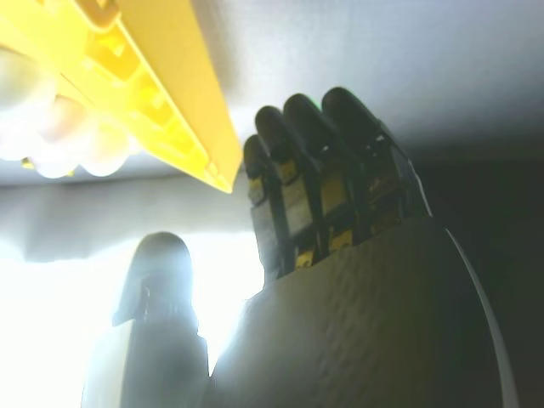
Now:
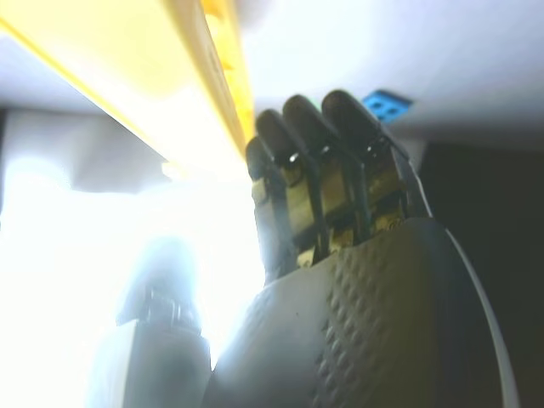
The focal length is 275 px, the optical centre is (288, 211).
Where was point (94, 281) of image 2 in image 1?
[52, 352]
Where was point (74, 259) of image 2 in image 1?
[30, 332]
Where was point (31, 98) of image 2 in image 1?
out of view
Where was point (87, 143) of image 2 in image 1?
[36, 213]
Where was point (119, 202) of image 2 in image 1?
[71, 268]
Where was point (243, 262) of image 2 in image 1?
[201, 310]
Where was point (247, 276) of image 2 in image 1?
[207, 324]
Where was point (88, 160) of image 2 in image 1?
[39, 230]
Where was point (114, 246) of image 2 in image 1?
[69, 313]
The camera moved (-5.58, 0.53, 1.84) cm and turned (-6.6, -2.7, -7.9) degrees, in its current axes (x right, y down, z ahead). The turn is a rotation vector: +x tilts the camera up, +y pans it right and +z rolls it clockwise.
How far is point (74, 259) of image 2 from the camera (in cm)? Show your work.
Same point in image 1: (30, 332)
Lens distortion: too large to triangulate
Estimated depth ≈ 39.5 cm
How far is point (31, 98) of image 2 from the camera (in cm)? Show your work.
Same point in image 1: out of view, so can't triangulate
Estimated depth ≈ 34.9 cm
